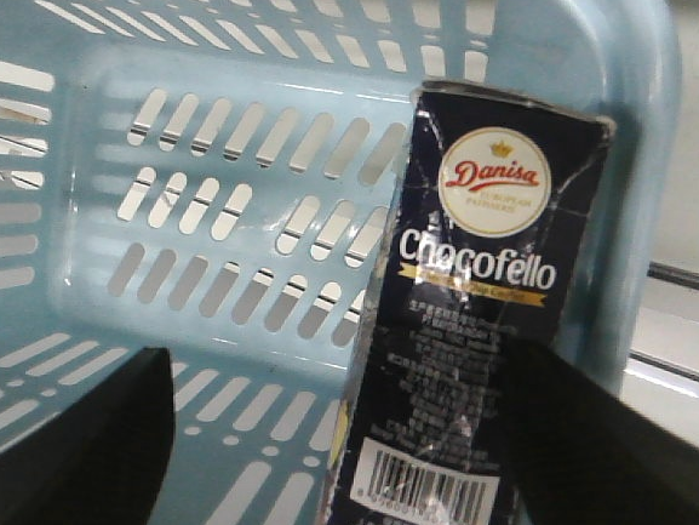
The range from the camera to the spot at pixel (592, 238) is 134 mm.
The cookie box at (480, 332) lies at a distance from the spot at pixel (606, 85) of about 65 mm.
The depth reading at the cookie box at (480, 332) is 125 mm.
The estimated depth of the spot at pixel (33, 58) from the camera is 289 mm.
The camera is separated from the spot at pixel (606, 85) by 138 mm.
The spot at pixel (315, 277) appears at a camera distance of 301 mm.
